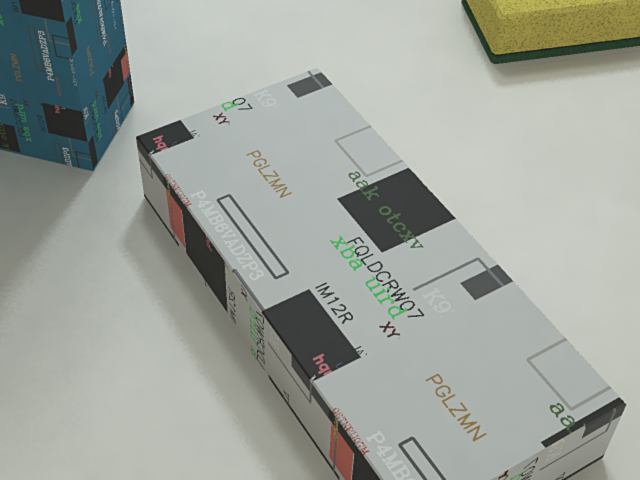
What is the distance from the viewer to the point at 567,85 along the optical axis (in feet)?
1.984

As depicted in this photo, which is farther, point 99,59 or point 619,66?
point 619,66

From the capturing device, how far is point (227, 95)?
59.2 cm

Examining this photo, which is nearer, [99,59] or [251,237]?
[251,237]

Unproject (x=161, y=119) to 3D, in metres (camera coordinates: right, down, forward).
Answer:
(-0.084, -0.064, 0.578)

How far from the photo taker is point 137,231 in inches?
20.72

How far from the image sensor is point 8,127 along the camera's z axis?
54.4 centimetres

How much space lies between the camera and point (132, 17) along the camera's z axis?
2.081 feet

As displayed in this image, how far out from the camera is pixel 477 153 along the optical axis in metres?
0.568

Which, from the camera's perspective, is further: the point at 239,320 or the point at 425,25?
the point at 425,25

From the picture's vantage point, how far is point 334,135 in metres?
0.512

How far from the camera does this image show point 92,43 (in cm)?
51.3

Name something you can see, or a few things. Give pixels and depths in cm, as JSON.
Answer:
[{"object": "box", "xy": [370, 296], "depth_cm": 45.0}]

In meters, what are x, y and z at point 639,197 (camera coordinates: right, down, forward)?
(0.162, -0.021, 0.550)

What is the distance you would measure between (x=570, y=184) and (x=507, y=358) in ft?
0.505

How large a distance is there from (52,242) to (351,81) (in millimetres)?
189

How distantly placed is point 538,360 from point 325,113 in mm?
165

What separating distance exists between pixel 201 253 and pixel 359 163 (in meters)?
0.083
